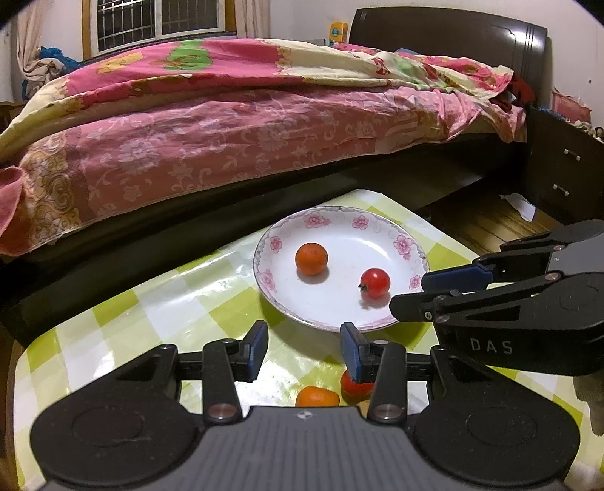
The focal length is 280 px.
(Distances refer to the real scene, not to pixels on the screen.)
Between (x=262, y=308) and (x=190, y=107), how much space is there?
0.241 m

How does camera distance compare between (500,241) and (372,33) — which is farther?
(372,33)

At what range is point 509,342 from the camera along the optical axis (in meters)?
0.085

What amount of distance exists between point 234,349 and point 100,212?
24.6 centimetres

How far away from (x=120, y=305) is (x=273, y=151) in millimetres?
256

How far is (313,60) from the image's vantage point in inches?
14.65

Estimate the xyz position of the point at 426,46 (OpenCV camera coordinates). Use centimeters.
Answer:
(81.2, -142.3, 131.2)

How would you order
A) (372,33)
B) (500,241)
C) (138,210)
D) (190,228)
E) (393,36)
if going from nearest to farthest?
(138,210) < (190,228) < (500,241) < (393,36) < (372,33)

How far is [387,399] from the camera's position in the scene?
6.5cm

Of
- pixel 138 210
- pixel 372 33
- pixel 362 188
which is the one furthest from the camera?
pixel 372 33

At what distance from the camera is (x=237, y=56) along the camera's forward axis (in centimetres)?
33.0

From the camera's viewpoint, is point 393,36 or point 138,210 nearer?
point 138,210

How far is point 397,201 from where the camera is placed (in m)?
0.532

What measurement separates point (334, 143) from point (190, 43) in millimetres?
280

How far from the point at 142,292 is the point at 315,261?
192 mm

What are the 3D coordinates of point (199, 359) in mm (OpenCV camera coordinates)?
(-38, 36, 95)

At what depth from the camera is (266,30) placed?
2050 mm

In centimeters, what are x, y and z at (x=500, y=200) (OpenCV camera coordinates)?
(92.0, -28.7, 105.5)

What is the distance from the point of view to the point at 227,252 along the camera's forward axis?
1.048ft

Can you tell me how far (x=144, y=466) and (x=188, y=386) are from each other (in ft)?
0.643

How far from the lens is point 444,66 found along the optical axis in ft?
3.256

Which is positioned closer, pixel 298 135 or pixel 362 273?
pixel 362 273

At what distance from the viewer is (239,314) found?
27.0 centimetres
